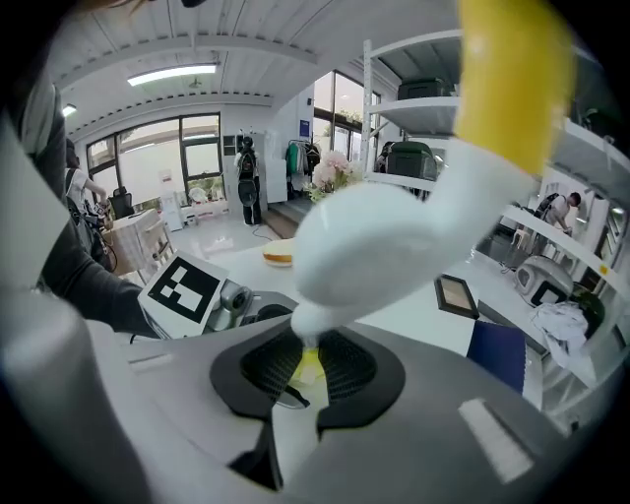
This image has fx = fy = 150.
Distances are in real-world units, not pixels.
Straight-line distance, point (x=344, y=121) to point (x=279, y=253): 548 centimeters.
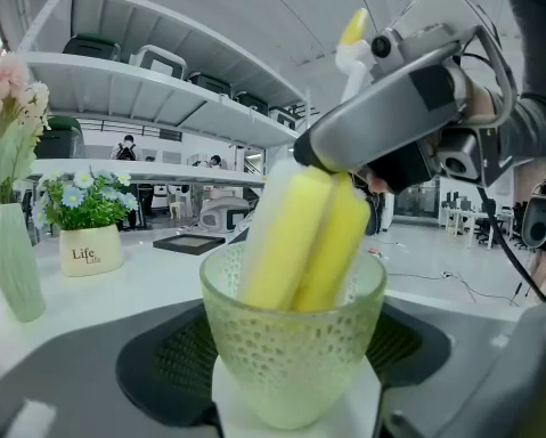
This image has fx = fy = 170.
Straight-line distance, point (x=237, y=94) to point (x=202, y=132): 46 centimeters.
